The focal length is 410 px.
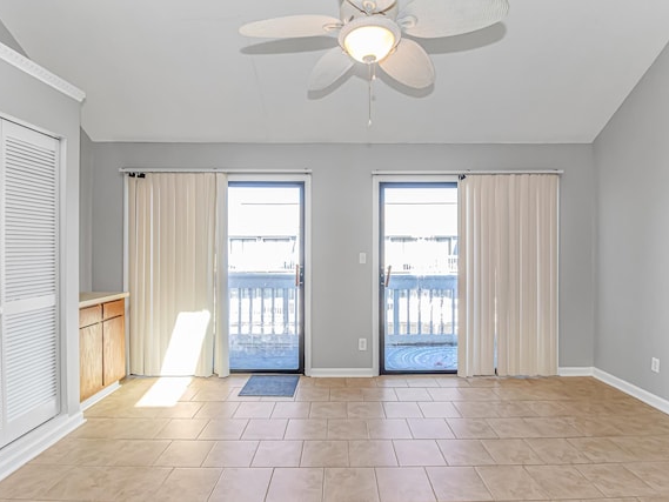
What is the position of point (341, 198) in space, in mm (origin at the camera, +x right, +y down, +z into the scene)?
(73, -531, 4105)

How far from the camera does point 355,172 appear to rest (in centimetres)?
411

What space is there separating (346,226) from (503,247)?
5.15ft

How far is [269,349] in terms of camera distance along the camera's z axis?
443cm

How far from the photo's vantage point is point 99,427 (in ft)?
9.81

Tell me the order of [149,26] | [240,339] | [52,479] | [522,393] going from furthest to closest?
[240,339], [522,393], [149,26], [52,479]

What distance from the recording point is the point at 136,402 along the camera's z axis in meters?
3.45

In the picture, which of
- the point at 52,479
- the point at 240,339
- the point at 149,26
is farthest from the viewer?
the point at 240,339

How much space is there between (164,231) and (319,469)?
8.95 feet

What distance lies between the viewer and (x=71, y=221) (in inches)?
117

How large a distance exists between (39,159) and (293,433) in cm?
251

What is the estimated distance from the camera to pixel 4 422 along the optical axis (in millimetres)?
2444

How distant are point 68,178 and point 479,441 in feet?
11.1

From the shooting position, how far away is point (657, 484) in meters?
2.20

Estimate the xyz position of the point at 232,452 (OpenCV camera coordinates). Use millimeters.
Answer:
(-646, 1273, 2603)

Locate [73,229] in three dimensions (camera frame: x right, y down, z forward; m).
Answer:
(-1.89, -0.15, 2.99)

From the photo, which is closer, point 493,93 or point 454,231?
point 493,93

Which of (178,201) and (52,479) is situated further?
(178,201)

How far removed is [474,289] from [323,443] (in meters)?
2.14

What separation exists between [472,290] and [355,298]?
1.15 meters

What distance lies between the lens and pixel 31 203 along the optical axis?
268 centimetres

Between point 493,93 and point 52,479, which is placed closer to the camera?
point 52,479

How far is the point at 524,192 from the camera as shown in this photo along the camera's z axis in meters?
4.01
